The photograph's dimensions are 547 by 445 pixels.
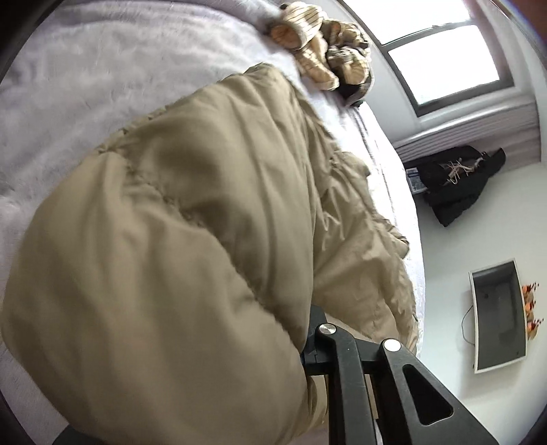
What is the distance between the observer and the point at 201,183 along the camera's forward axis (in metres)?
0.070

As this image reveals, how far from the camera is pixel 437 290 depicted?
1.236 m

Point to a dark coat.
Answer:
[458,181]

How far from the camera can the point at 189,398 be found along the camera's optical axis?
0.041m

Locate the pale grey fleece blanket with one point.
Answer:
(89, 86)

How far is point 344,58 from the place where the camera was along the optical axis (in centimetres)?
44.9

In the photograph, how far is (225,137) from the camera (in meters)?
0.077

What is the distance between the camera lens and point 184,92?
0.552ft

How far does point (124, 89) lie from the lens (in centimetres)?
12.2

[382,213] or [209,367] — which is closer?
[209,367]

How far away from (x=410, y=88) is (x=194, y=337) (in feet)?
6.674

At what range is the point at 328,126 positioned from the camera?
408 millimetres

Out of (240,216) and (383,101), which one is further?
(383,101)

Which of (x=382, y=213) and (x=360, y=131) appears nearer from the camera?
(x=382, y=213)

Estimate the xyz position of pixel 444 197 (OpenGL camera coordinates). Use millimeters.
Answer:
(1385, 300, -1307)

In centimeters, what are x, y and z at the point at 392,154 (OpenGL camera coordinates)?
(69.6, 46.9, -104.7)

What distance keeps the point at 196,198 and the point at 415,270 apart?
2.698 ft

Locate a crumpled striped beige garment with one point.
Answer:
(321, 48)

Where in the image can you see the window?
[444,58]

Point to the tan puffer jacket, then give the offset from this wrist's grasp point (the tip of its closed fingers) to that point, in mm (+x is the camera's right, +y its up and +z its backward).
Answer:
(191, 219), offset (-28, 40, 62)

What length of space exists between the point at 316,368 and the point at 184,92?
247 millimetres
